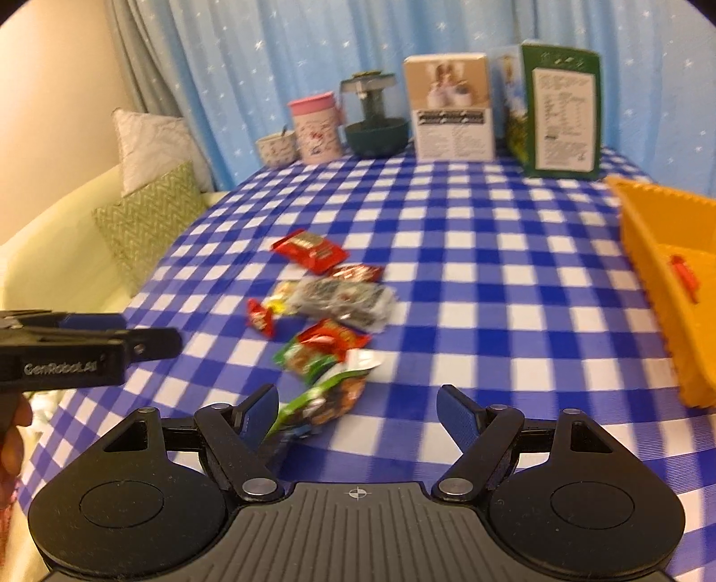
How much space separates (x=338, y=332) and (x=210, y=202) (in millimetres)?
1162

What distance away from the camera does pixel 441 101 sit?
0.44 metres

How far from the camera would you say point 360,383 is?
21.2cm

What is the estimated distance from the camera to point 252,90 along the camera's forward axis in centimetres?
89.8

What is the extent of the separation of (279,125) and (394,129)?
0.58 m

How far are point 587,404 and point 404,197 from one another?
33.4 centimetres

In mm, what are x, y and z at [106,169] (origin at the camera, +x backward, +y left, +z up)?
(-1022, 1038, 583)

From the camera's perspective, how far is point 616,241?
0.914 feet

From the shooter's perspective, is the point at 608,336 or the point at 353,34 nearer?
the point at 608,336

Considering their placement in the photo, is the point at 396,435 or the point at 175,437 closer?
the point at 175,437

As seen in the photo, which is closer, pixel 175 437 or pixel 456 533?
pixel 456 533

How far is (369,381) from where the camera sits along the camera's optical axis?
22.7 centimetres

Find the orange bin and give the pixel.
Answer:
(645, 233)

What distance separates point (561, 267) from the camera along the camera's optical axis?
0.27 metres

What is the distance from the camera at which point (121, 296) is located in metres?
1.07

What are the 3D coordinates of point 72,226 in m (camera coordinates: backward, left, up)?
(-0.863, 1.027, 0.300)

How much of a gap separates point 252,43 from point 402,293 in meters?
0.98

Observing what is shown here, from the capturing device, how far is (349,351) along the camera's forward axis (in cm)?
21.7
